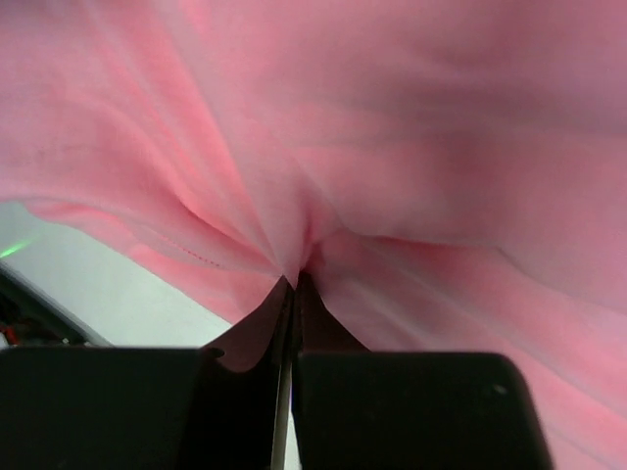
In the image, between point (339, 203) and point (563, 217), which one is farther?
point (339, 203)

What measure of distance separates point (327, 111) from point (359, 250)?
4.6 centimetres

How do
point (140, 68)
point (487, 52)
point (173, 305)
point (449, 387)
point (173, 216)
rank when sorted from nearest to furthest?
1. point (449, 387)
2. point (487, 52)
3. point (140, 68)
4. point (173, 216)
5. point (173, 305)

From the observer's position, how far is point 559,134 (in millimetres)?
91

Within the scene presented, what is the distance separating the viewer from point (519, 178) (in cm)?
9.9

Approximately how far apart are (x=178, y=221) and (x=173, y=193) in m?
0.012

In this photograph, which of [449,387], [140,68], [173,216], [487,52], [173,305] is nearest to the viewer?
[449,387]

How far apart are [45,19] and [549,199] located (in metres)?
0.185

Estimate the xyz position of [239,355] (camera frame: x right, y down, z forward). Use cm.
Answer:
(-1.4, 2.2, 7.3)

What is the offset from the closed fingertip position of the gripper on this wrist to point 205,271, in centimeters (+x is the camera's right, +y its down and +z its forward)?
(-4.3, -0.2, 2.6)

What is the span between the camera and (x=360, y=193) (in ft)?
0.389

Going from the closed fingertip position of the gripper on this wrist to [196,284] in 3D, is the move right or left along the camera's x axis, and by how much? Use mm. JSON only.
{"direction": "left", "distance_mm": 50}

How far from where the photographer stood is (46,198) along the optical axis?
0.194 m

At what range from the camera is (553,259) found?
0.340 feet

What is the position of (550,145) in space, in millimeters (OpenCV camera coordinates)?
(58, -23, 93)

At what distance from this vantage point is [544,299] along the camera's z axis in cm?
11.6

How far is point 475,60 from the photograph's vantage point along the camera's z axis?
89 millimetres

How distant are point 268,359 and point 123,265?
162 millimetres

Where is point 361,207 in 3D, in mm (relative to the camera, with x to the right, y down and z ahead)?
(15, -11, 119)

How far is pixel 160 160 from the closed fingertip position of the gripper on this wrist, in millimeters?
74

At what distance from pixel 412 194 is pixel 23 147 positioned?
0.631ft

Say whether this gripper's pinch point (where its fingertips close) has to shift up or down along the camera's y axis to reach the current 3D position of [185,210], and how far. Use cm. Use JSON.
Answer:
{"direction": "up", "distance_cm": 2.9}

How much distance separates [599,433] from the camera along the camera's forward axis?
0.126m

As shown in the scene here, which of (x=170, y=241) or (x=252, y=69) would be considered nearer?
(x=252, y=69)

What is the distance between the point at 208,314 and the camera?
0.190 metres

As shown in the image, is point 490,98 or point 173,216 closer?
point 490,98

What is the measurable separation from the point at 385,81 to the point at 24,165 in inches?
7.42
